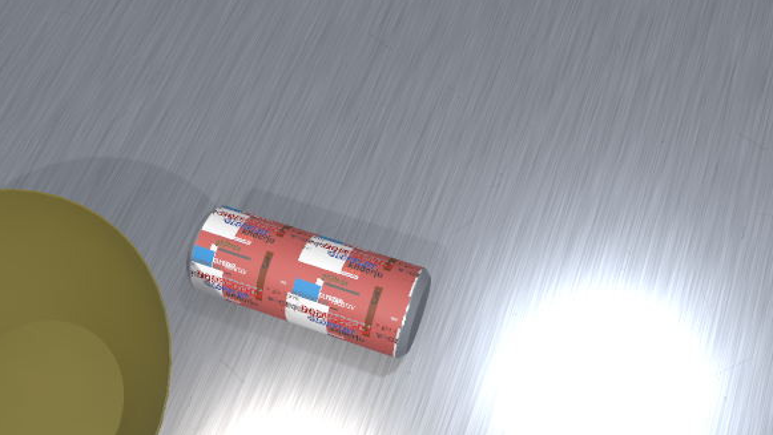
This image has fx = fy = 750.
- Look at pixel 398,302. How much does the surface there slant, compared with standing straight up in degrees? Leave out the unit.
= 81
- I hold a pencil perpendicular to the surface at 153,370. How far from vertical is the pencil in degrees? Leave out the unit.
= 55
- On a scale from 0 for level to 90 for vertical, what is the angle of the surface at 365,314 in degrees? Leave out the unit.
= 35
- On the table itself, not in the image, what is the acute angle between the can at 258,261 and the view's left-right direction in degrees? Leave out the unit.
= 19
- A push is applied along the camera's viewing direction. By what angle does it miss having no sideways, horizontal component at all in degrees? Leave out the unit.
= 24
